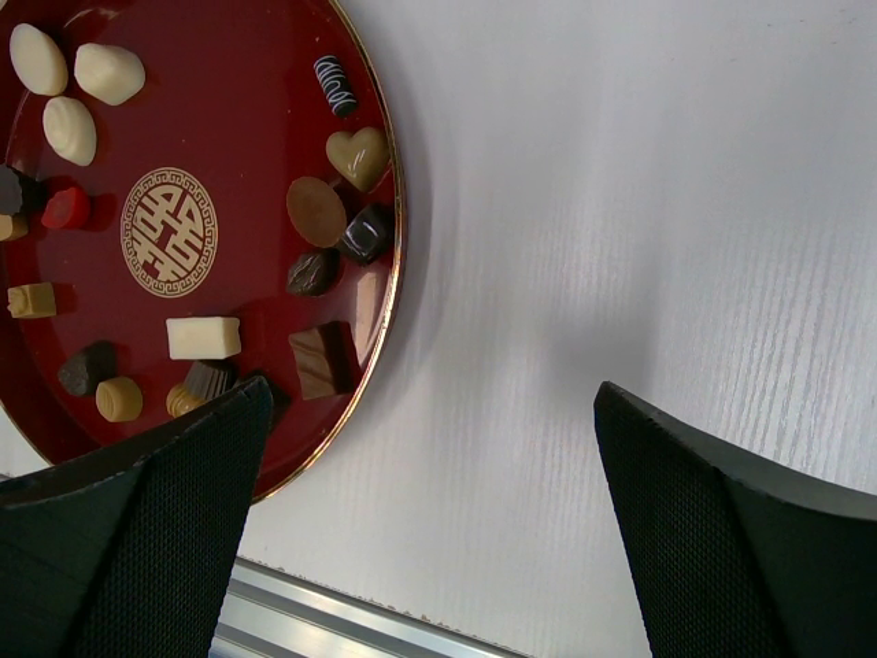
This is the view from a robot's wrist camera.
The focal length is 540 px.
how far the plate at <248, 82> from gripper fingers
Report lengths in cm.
20

